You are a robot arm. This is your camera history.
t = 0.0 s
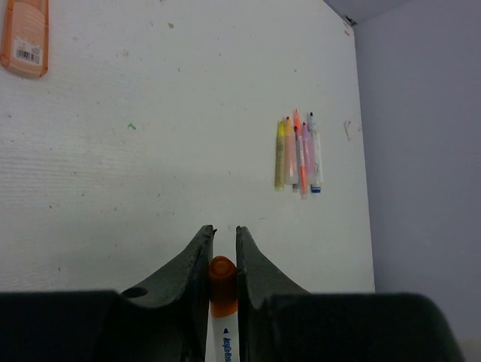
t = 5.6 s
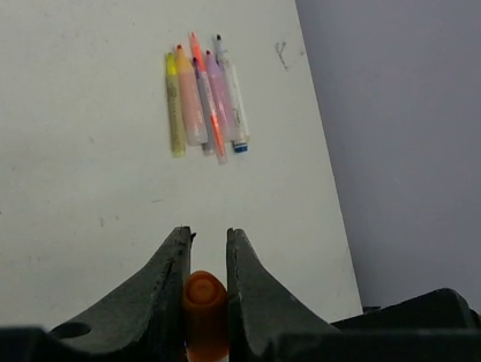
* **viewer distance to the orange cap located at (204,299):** 11.1 cm.
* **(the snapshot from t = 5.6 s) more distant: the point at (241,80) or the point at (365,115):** The point at (365,115).
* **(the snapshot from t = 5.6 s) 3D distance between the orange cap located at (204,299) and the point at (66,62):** 29.7 cm.
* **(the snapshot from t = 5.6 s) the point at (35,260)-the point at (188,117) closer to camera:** The point at (35,260).
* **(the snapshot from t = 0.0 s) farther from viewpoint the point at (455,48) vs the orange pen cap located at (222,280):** The point at (455,48).
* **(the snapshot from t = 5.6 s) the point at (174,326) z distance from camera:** 9.1 cm.
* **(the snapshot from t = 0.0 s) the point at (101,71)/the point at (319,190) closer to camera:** The point at (101,71).
